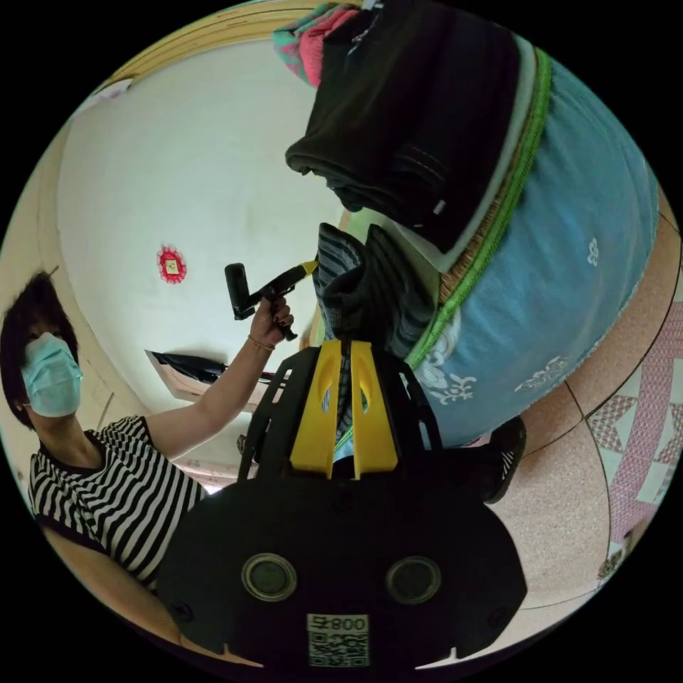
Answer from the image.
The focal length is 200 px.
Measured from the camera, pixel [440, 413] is 30 cm away.
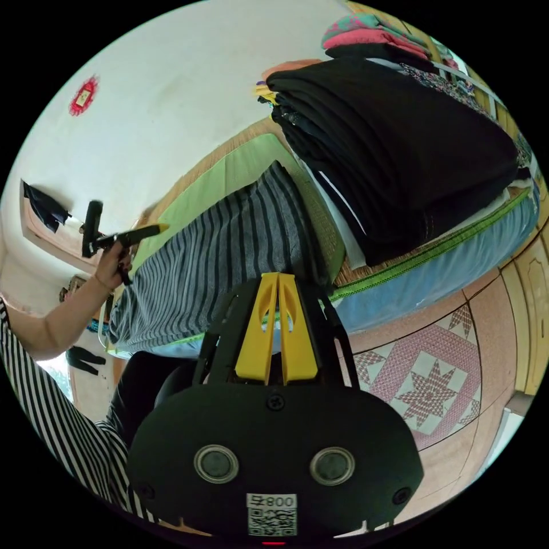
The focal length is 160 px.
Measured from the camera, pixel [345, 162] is 17 cm away.
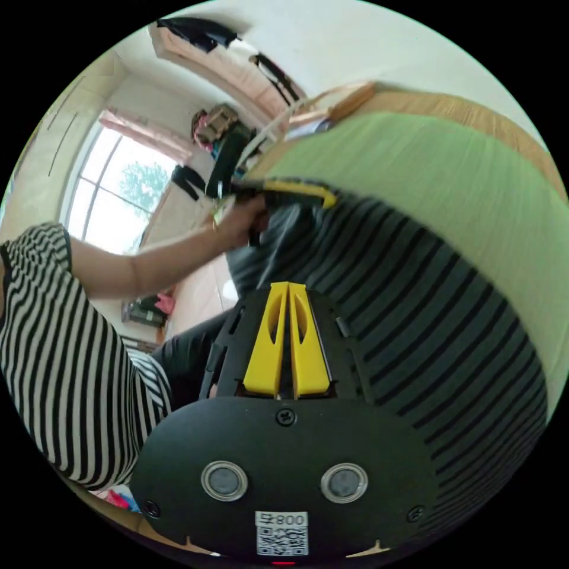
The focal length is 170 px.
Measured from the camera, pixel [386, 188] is 28 cm away.
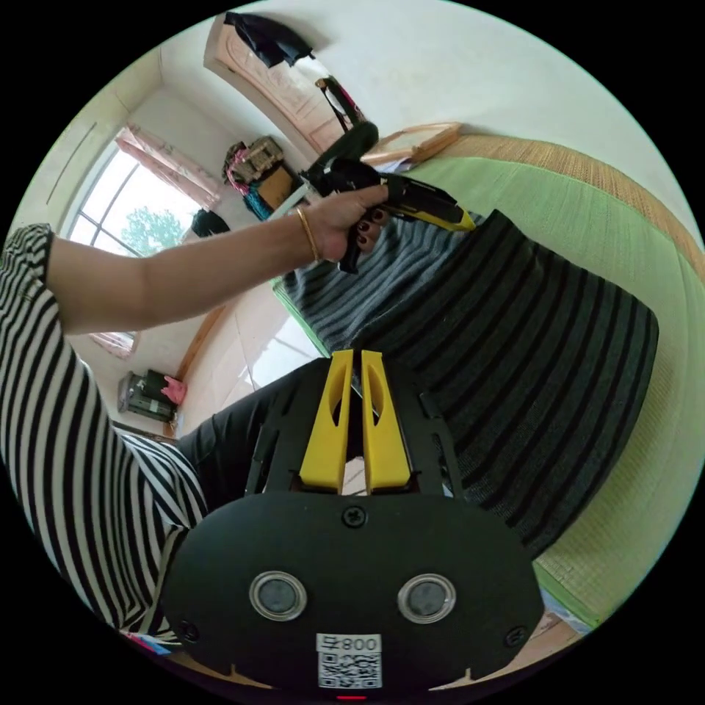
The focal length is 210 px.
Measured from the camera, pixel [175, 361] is 285 cm away.
